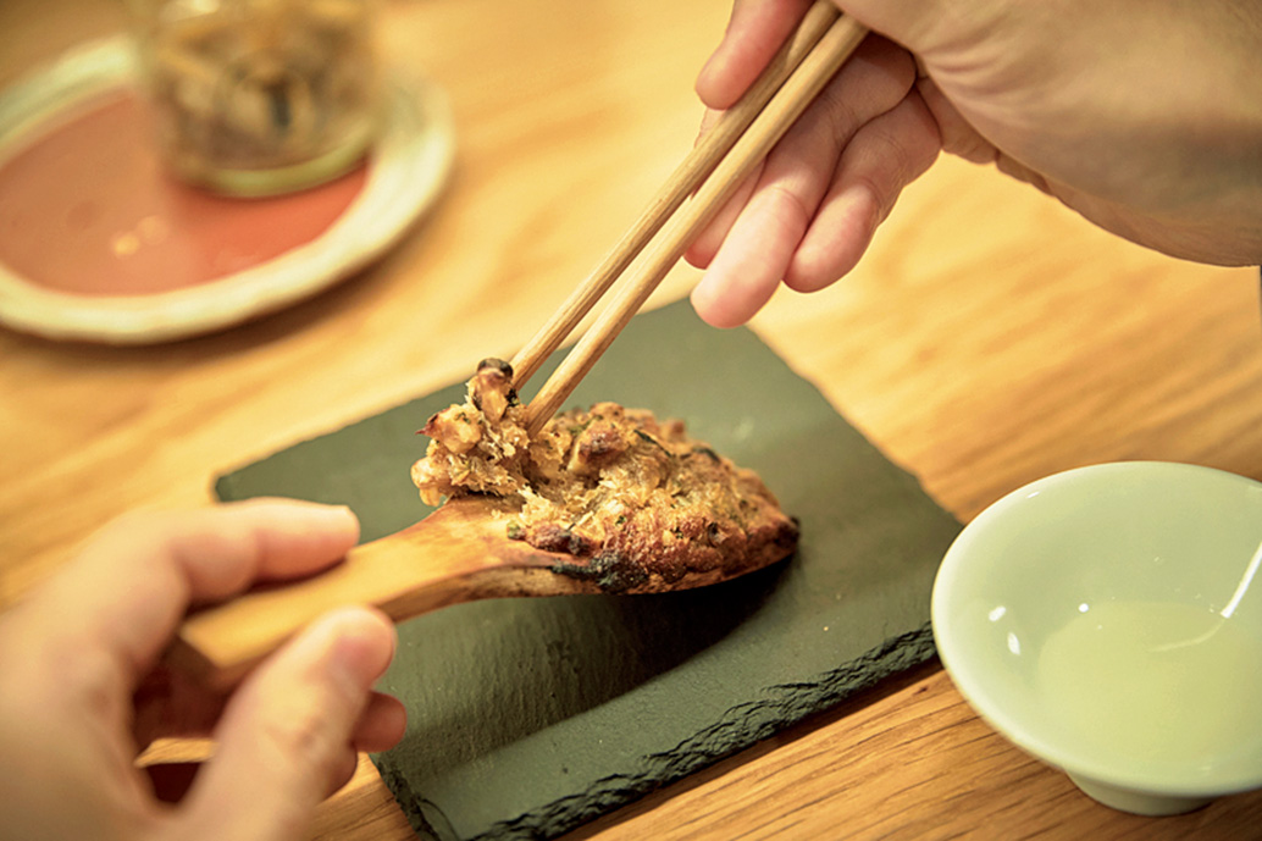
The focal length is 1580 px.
(1) will need to grip the browned food on spoon located at (604, 487), how wide is it
Solution: I'd put it at 4.1 centimeters.
(2) Need to know how long the browned food on spoon located at (604, 487) is before moving on.
Solution: Roughly 9.3 centimeters at its longest.
